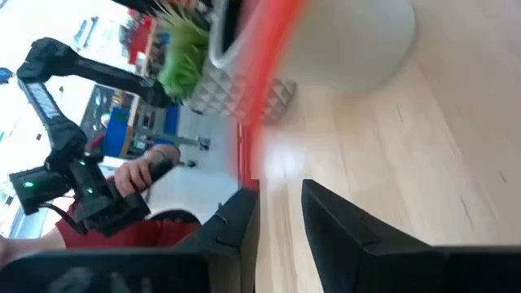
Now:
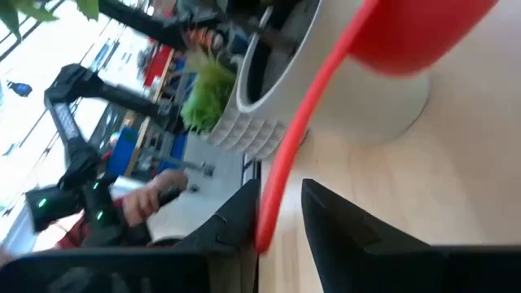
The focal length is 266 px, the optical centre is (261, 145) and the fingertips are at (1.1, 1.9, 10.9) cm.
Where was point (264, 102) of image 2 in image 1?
[238, 53]
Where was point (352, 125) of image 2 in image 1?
[334, 72]
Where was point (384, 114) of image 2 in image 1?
[370, 57]
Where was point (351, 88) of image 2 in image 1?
[330, 29]
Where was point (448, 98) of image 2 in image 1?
[436, 32]
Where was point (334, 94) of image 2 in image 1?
[312, 36]
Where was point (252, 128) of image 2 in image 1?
[235, 89]
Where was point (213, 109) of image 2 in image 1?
[192, 72]
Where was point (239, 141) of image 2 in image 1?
[224, 104]
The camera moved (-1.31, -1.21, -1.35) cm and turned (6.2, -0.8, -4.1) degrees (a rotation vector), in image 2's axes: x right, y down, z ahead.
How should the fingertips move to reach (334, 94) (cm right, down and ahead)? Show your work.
Same point in image 1: (312, 36)
Lens distortion: small
Corrected for the turn = (312, 36) rotated by (-6.2, 0.8, 4.1) degrees = (320, 72)
Disparity in y = 72 - 94 = -22 px
Pixels from centre = 72 - 145 = -73 px
Depth = (focal length × move down - pixels from centre × move ahead) / disparity = (266 × (-1.21) - (-73) × (-1.35)) / (-22) = (-321.86 - 98.55) / (-22) = -420.41 / (-22) = 19.1 cm
Right of the camera = (x - centre x) × depth / focal length = (334 - 261) × 19.1 / 266 = 5.2 cm
Down from the camera = (y - centre y) × depth / focal length = (94 - 145) × 19.1 / 266 = -3.7 cm
From the fingertips = (right, down, depth) - fingertips = (5.2, -3.7, 19.1) - (1.1, 1.9, 10.9) = (4.1, -5.6, 8.2) cm
Would the fingertips close on that exact spot? no
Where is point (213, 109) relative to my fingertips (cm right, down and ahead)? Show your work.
Same point in image 1: (192, 72)
Lens distortion: small, but the shift is too small to rely on once the turn is undone
Estimated depth ≈ 35.3 cm
Right of the camera = (x - centre x) × depth / focal length = (213 - 261) × 35.3 / 266 = -6.4 cm
Down from the camera = (y - centre y) × depth / focal length = (109 - 145) × 35.3 / 266 = -4.8 cm
From the fingertips = (right, down, depth) - fingertips = (-6.4, -4.8, 35.3) - (1.1, 1.9, 10.9) = (-7.5, -6.7, 24.4) cm
Would the fingertips close on that exact spot? no
